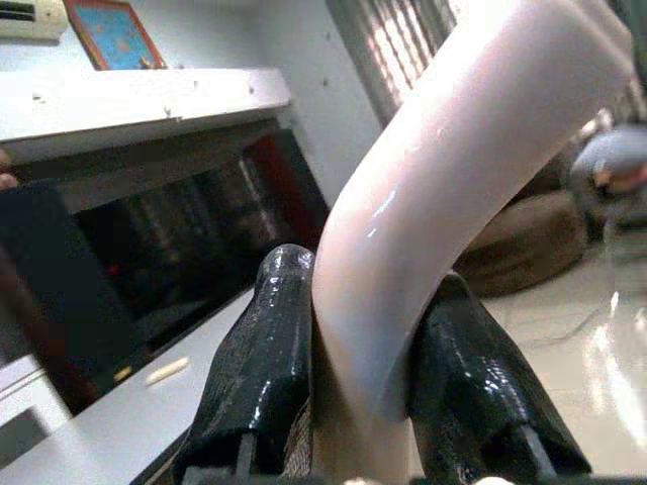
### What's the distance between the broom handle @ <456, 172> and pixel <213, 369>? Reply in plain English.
Straight line: 1.8 in.

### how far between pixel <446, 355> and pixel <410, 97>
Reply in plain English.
Somewhere around 1.7 in.

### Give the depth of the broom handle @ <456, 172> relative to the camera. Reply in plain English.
I'd estimate 2.4 in.

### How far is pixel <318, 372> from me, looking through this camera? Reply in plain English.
Roughly 2.8 in from the viewpoint.

